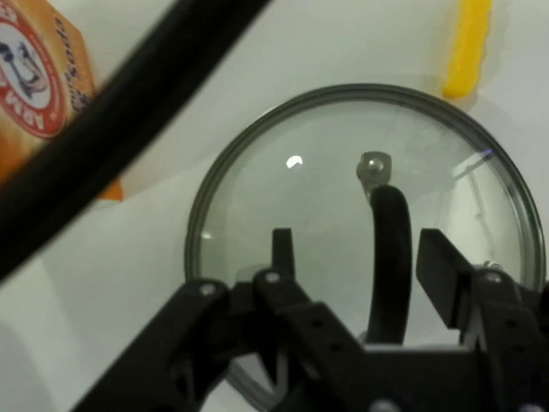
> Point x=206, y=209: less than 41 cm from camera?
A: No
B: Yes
B
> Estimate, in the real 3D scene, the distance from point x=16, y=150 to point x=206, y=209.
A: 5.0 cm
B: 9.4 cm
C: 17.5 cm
B
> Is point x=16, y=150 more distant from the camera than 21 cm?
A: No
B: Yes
A
